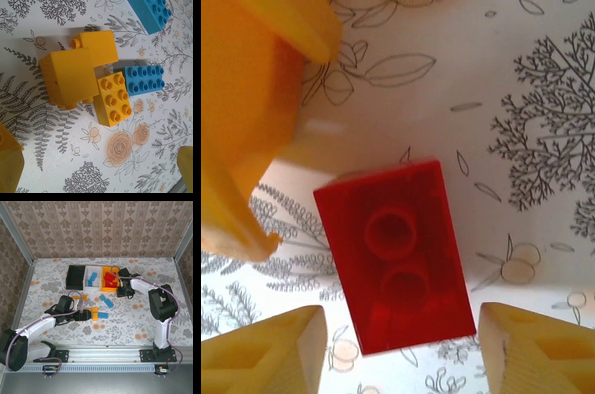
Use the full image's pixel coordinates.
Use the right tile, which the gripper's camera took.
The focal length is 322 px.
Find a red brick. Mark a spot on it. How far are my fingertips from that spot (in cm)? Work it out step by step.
Where the fingertips would meet: pixel (402, 318), depth ≈ 9.3 cm
Red brick: pixel (397, 255), depth ≈ 8.3 cm
Ahead = object depth − fingertip depth = 8.3 − 9.3 = -1.0 cm
Right of the fingertips ≈ -0.2 cm
Down from the fingertips ≈ -2.0 cm
Straight-line distance = √(ahead² + right² + down²) = √((-1.0)² + (-0.2)² + (-2.0)²) = 2.2 cm
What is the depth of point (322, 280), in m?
0.108
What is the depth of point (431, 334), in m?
0.085
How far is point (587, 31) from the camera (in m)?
0.090
